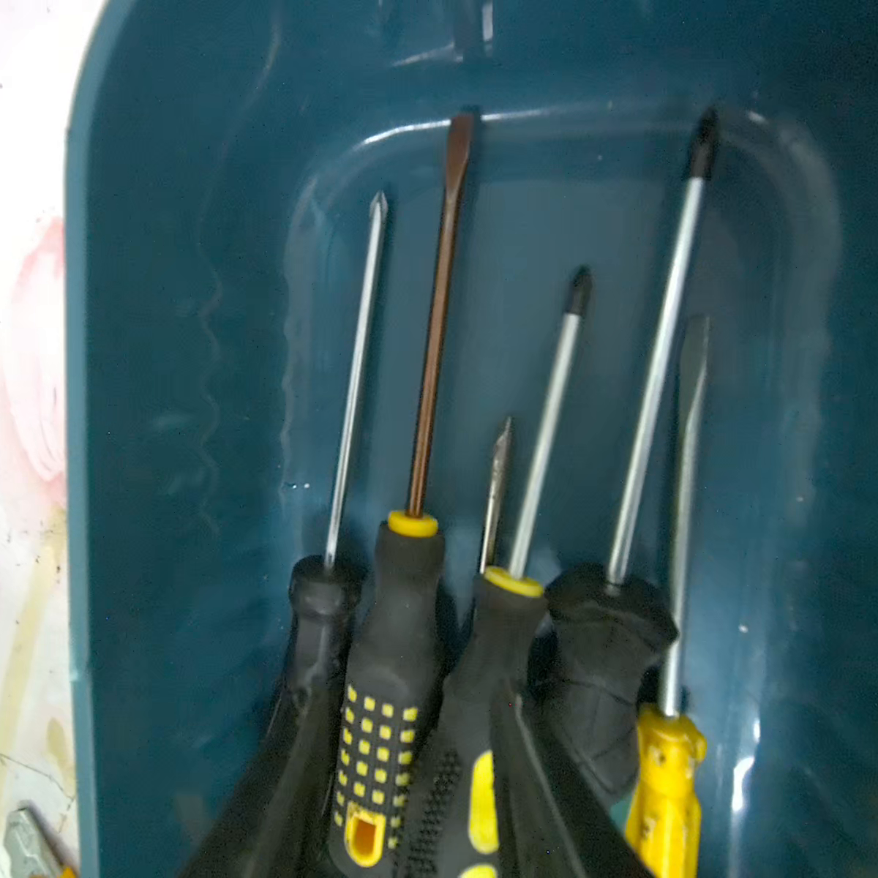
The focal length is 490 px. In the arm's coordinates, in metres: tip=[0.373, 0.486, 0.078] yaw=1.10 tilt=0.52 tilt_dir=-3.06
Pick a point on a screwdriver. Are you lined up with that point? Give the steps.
Screwdriver: pixel (392, 666)
Where the gripper would land: (444, 633)
Gap right in the picture ≈ -0.011 m
Gap up in the picture ≈ -0.007 m
Picture right, in the arm's axes = (cos(yaw), sin(yaw)) = (cos(1.10), sin(1.10)) = (0.454, 0.891)
Picture up, in the arm's axes = (-sin(yaw), cos(yaw)) = (-0.891, 0.454)
Move = gap right × picture right + gap up × picture up = -0.011 × (0.454, 0.891) + (-0.007) × (-0.891, 0.454) = (0.001, -0.013) m
Goal = tip + move = (0.373, 0.486) + (0.001, -0.013) = (0.374, 0.473) m
Length of the move = √(0.001² + (-0.013)²) = 0.013 m
Lined up (within 0.02 m)? 0.013 < 0.02, so yes
